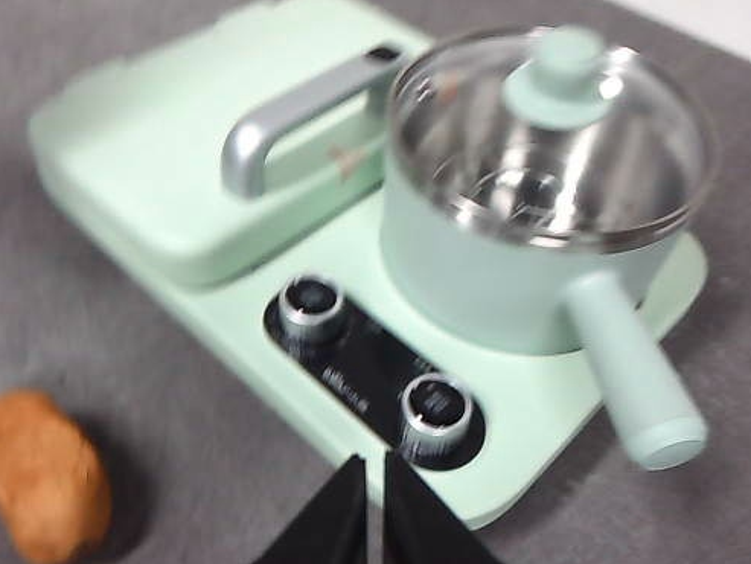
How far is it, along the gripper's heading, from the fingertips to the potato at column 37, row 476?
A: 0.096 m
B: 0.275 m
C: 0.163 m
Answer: C: 0.163 m
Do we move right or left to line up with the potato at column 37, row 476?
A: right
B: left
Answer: B: left
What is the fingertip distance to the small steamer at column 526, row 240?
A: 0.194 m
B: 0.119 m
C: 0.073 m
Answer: A: 0.194 m
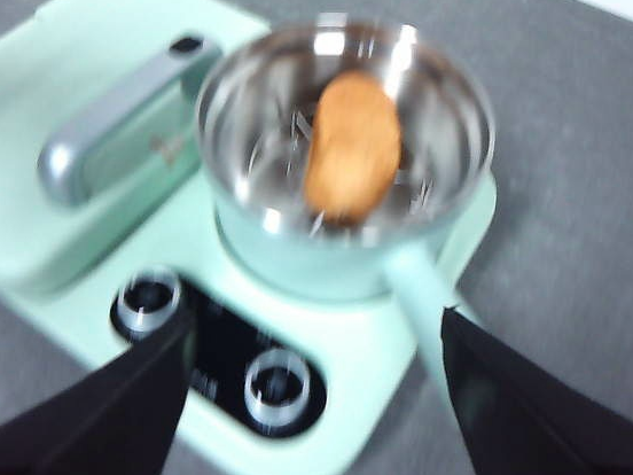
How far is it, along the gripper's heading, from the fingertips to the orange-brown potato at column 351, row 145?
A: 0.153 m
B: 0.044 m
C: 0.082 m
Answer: A: 0.153 m
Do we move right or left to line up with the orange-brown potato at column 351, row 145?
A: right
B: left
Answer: A: right
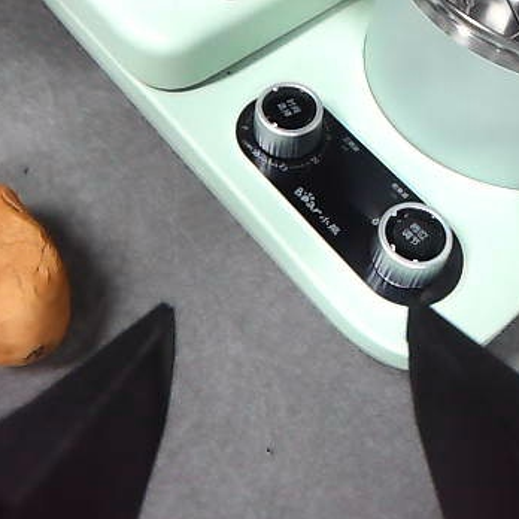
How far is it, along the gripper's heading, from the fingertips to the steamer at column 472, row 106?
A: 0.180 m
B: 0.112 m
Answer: A: 0.180 m
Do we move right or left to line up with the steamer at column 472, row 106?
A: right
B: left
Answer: A: right
